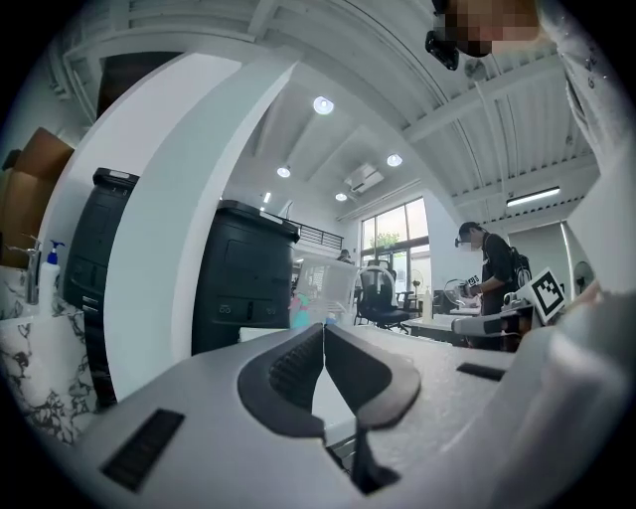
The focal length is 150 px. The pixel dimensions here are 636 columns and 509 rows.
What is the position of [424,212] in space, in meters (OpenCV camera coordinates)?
(3.699, -1.435, 4.584)

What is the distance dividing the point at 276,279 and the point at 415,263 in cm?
524.3

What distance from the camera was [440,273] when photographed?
148.04 inches

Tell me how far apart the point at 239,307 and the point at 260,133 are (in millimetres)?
5850

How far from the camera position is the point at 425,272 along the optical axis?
4290 millimetres

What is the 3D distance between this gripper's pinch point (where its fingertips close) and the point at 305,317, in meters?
0.47

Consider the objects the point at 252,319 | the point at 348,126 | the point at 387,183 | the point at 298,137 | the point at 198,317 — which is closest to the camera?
the point at 198,317

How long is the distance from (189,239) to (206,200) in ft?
0.43

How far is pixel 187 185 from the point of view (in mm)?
304

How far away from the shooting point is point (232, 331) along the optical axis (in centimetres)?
56.5

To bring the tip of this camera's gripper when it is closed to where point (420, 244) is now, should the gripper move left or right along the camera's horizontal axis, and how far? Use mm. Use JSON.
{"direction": "right", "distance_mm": 3447}

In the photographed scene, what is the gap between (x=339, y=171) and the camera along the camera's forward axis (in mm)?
5458

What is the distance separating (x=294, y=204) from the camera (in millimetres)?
6263

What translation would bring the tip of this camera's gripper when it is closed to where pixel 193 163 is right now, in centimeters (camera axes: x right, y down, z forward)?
(-36.8, -30.8, 20.3)

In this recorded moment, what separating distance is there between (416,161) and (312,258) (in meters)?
1.90

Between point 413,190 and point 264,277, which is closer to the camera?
point 264,277

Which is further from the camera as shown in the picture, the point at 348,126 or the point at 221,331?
the point at 348,126

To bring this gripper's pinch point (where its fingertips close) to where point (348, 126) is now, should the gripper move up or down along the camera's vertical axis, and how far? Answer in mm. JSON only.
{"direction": "up", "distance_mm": 3808}

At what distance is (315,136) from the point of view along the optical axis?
4148 mm

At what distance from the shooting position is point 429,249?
4157mm

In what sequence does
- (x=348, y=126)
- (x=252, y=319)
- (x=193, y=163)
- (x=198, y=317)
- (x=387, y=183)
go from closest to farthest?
(x=193, y=163) < (x=198, y=317) < (x=252, y=319) < (x=348, y=126) < (x=387, y=183)

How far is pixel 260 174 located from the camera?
5447mm

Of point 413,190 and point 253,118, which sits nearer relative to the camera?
point 253,118

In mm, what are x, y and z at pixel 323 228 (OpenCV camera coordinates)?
(162, -1149, 6905)

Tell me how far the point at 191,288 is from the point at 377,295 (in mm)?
1950

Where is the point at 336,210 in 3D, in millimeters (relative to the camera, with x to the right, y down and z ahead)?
(810, -2109, 7236)

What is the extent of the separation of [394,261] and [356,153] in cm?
414.1
